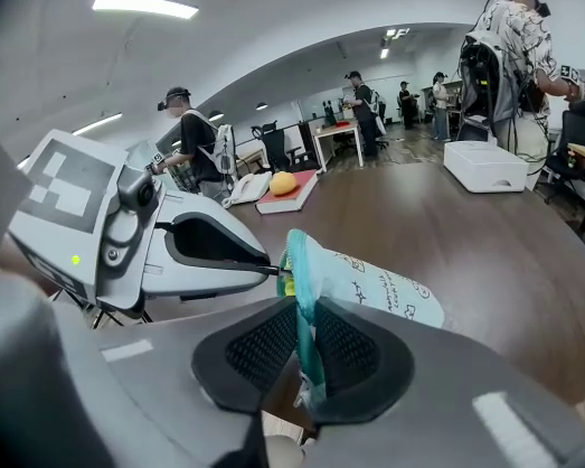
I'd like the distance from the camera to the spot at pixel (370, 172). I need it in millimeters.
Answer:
621
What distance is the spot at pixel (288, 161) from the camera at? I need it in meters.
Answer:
2.50
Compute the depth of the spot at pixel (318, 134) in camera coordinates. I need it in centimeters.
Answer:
257
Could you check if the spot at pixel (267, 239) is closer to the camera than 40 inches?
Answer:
yes
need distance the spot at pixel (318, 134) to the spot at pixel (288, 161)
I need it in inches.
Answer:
30
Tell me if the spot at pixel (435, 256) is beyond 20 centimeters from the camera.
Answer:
yes
